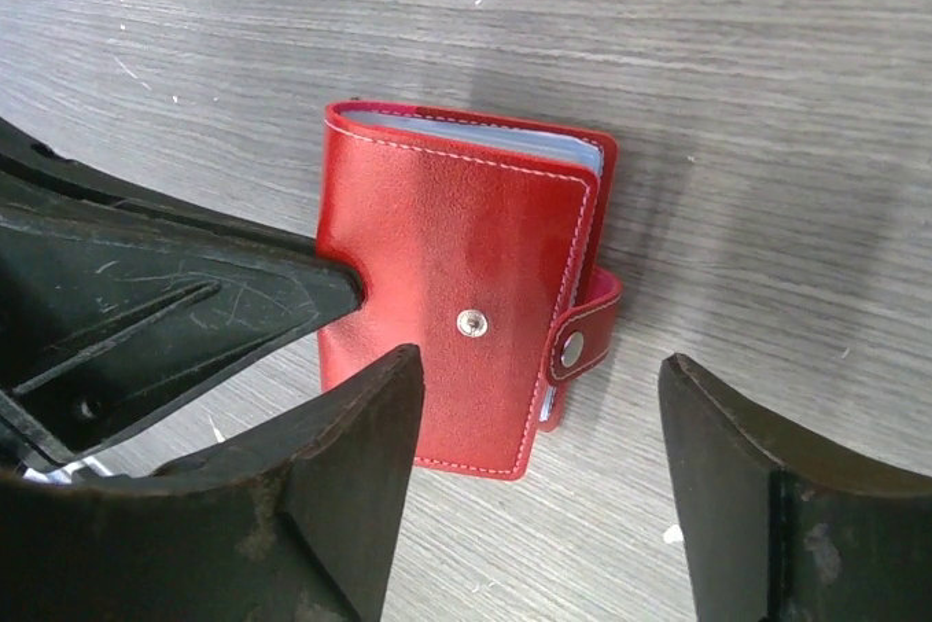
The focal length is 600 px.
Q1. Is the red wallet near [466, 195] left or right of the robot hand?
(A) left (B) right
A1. (A) left

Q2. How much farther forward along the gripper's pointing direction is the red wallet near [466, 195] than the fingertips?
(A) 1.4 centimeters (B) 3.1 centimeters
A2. (B) 3.1 centimeters

